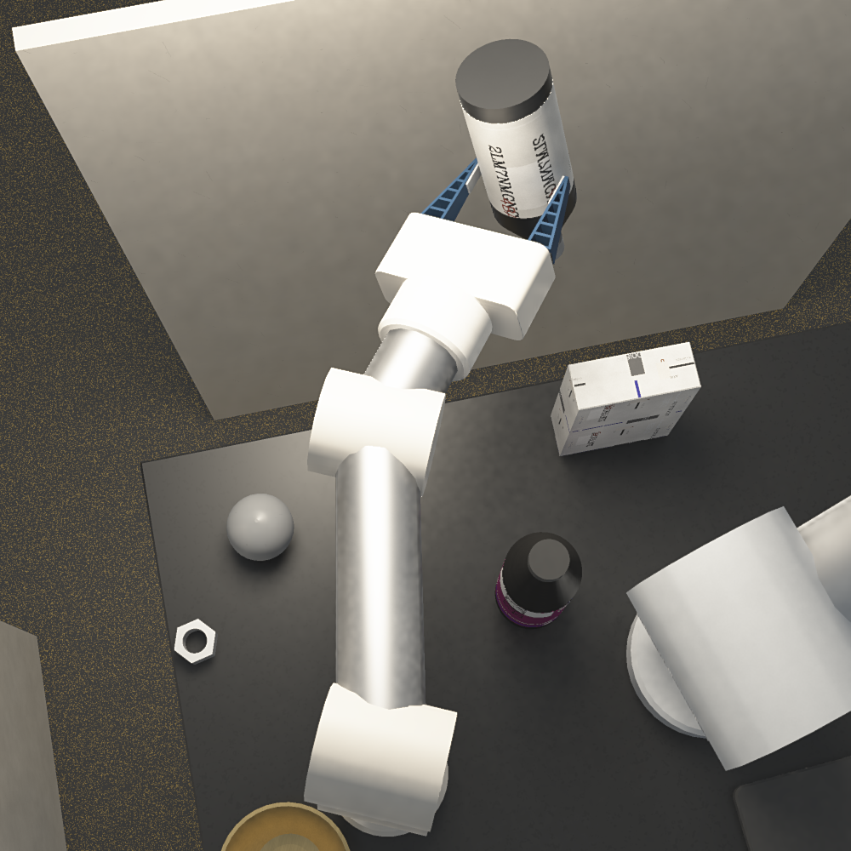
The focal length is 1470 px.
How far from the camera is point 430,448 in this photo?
98.7 centimetres

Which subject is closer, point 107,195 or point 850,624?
point 850,624

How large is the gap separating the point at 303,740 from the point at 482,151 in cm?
50.8

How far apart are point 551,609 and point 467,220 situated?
65.4cm

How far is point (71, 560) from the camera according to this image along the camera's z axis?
7.151 feet

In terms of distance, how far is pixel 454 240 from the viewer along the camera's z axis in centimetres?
107.2

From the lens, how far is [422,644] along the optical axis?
3.134 feet

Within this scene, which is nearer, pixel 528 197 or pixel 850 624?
pixel 850 624

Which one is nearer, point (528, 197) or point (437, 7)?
point (528, 197)

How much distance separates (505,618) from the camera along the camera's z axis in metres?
1.248

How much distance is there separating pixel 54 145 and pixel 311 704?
4.573 ft

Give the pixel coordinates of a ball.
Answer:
(259, 527)

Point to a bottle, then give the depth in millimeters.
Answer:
(516, 131), 1043 millimeters

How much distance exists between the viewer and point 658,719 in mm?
1227

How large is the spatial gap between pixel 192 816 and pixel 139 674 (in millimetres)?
218

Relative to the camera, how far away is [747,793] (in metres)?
1.205

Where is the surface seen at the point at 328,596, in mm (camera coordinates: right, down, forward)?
(-83, 147, 1255)

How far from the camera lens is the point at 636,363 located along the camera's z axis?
1.142 metres

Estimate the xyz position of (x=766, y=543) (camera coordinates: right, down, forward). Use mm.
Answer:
(185, 64, 797)
